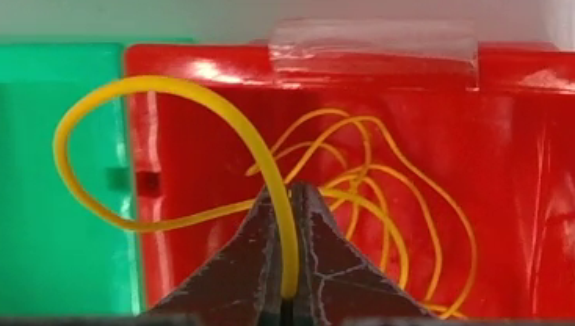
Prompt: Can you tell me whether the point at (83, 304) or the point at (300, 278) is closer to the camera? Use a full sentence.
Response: Looking at the point at (83, 304) and the point at (300, 278), what sits nearer the lens is the point at (300, 278).

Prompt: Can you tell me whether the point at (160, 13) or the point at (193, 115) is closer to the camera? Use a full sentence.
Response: Looking at the point at (160, 13) and the point at (193, 115), what sits nearer the lens is the point at (193, 115).

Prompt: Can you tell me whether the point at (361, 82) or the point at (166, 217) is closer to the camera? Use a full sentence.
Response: Looking at the point at (361, 82) and the point at (166, 217), what sits nearer the lens is the point at (361, 82).

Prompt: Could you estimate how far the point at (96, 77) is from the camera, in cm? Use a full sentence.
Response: The estimated depth of the point at (96, 77) from the camera is 16.9 centimeters.

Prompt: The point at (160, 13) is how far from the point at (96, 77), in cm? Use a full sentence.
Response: The direct distance between the point at (96, 77) and the point at (160, 13) works out to 7.9 centimeters.

